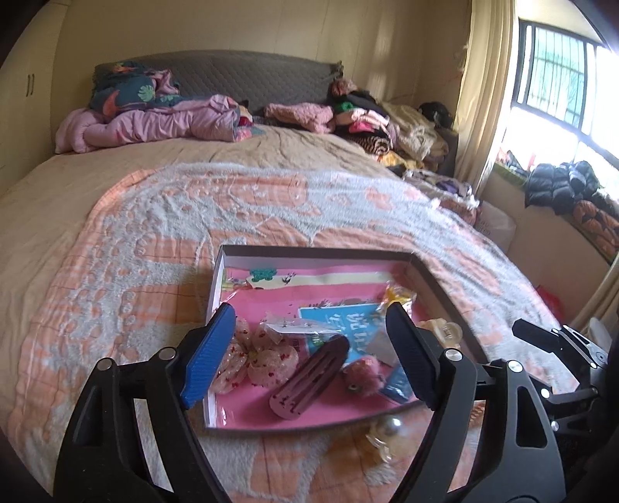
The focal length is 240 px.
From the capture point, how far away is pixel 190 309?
0.798 ft

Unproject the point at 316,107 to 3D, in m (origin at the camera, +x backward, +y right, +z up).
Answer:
(-1.466, 0.055, 0.971)

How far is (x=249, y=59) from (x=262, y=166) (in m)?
1.40

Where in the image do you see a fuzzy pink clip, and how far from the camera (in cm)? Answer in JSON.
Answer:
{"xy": [364, 373], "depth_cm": 18.5}

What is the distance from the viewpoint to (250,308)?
26.3cm

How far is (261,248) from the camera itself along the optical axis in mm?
311

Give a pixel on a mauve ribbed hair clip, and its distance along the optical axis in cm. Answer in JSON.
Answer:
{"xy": [310, 379], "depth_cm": 19.6}

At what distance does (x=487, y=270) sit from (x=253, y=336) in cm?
50.9

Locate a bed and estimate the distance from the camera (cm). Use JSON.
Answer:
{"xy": [116, 217], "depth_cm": 35.7}

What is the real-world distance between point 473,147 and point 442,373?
1.92 m

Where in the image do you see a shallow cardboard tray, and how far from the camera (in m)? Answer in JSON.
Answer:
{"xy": [310, 255], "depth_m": 0.332}

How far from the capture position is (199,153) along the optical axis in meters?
0.78

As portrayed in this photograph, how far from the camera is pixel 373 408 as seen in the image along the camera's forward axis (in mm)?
184

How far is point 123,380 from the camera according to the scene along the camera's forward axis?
0.165 ft

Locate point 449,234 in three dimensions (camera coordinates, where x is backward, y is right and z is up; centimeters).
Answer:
(-54.3, 36.5, 3.1)

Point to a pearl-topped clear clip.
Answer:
[389,435]

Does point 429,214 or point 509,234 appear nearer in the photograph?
point 429,214

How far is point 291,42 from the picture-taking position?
149.3 centimetres

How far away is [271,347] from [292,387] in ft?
0.14

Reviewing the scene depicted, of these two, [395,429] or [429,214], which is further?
[429,214]

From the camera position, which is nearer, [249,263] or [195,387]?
[195,387]

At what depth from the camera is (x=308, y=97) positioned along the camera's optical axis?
5.407 ft
